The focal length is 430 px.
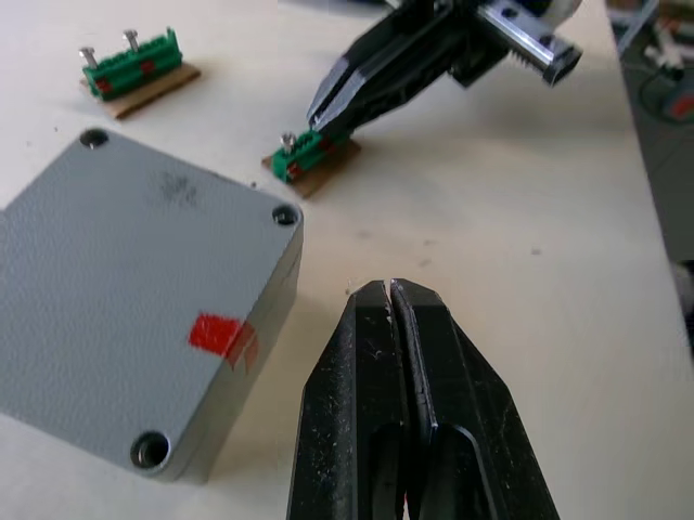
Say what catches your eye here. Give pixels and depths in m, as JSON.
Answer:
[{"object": "lid", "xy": [131, 314], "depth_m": 0.100}]

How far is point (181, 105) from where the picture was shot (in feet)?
0.692

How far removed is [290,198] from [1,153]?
4.93 inches

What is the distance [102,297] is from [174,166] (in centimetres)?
4.5

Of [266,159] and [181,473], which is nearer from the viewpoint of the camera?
[181,473]

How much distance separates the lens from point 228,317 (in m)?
0.103

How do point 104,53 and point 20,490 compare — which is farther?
point 104,53

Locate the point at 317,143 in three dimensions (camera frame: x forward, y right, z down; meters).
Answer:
(0.193, -0.014, -0.052)

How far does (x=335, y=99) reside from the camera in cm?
18.8

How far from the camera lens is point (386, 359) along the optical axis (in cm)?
6.8

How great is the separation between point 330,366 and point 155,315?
0.053 metres

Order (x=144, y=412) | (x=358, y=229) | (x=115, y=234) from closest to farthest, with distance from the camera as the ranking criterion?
(x=144, y=412) → (x=115, y=234) → (x=358, y=229)

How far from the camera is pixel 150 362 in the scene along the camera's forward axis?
3.75 inches

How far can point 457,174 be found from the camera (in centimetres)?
21.2

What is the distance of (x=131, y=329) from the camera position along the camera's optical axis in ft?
0.323

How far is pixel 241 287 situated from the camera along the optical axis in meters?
0.108

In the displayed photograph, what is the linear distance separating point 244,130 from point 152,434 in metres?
0.155

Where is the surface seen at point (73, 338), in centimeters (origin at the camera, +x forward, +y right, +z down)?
(9.5, -6.2, 1.8)
